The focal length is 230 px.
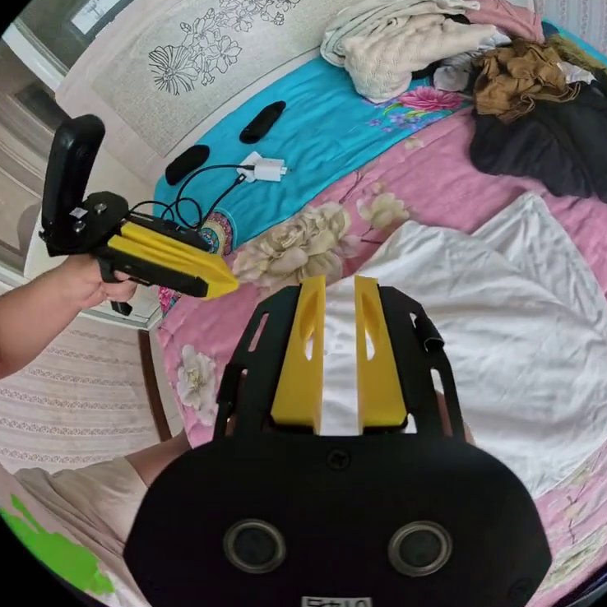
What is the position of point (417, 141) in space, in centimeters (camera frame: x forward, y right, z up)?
(26.6, 16.7, 24.7)

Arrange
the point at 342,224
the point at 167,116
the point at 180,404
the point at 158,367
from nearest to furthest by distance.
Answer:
the point at 342,224, the point at 180,404, the point at 167,116, the point at 158,367

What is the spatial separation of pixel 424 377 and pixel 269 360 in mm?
52

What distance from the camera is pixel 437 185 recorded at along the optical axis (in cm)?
23.7

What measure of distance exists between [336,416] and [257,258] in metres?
0.230

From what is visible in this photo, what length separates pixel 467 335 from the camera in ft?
0.610

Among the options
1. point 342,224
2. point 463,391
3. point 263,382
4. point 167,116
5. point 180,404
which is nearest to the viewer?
point 263,382

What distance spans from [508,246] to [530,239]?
3.1cm

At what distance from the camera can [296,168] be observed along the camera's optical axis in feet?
1.188

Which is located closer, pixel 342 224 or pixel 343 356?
pixel 343 356

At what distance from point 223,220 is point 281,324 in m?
0.370

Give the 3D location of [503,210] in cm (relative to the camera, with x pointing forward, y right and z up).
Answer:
(18.5, 22.9, 10.4)

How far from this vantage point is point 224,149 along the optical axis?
0.468 m

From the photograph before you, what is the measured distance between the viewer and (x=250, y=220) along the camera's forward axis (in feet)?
1.201

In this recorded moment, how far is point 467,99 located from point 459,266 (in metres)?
0.368

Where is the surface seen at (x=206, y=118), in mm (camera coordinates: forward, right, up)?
(479, -289, 487)

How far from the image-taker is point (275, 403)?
6.7 centimetres

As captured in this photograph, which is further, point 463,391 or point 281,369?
point 463,391

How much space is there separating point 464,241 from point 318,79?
0.551 metres

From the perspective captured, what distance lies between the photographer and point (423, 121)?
0.273m

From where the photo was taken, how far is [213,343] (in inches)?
12.75

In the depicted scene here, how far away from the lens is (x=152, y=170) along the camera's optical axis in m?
0.543

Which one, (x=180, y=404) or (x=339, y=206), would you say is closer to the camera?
(x=339, y=206)
